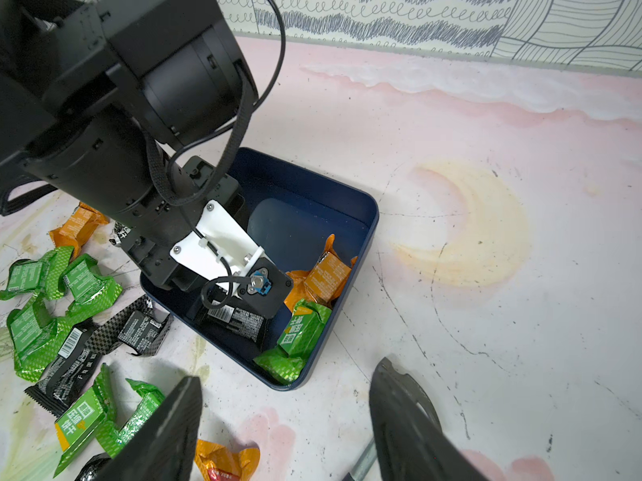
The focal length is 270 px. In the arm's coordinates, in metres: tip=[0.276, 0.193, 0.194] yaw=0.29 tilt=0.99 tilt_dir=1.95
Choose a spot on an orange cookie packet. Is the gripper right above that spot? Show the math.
Orange cookie packet: pixel (319, 284)
Going straight down, the gripper lands at: (310, 398)
Offset right in the picture ≈ 0.015 m
Offset up in the picture ≈ 0.093 m
Picture right, in the arm's axes = (cos(yaw), sin(yaw)) = (cos(0.29), sin(0.29)) = (0.958, 0.286)
Picture up, in the arm's axes = (-sin(yaw), cos(yaw)) = (-0.286, 0.958)
Move = offset right × picture right + offset up × picture up = 0.015 × (0.958, 0.286) + 0.093 × (-0.286, 0.958) = (-0.012, 0.093) m
Goal = tip + move = (0.276, 0.193) + (-0.012, 0.093) = (0.264, 0.286) m
Distance to move = √((-0.012)² + 0.093²) = 0.094 m
Lined up (within 0.02 m)? 0.094 ≥ 0.02, so no
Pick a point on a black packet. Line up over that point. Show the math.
Black packet: pixel (68, 373)
Going straight down, the gripper lands at: (310, 398)
Offset right in the picture ≈ -0.245 m
Offset up in the picture ≈ 0.019 m
Picture right, in the arm's axes = (cos(yaw), sin(yaw)) = (cos(0.29), sin(0.29)) = (0.958, 0.286)
Picture up, in the arm's axes = (-sin(yaw), cos(yaw)) = (-0.286, 0.958)
Move = offset right × picture right + offset up × picture up = -0.245 × (0.958, 0.286) + 0.019 × (-0.286, 0.958) = (-0.240, -0.052) m
Goal = tip + move = (0.276, 0.193) + (-0.240, -0.052) = (0.036, 0.141) m
Distance to move = √((-0.240)² + (-0.052)²) = 0.246 m
Lined up before moving (within 0.02 m)? 0.246 ≥ 0.02, so no
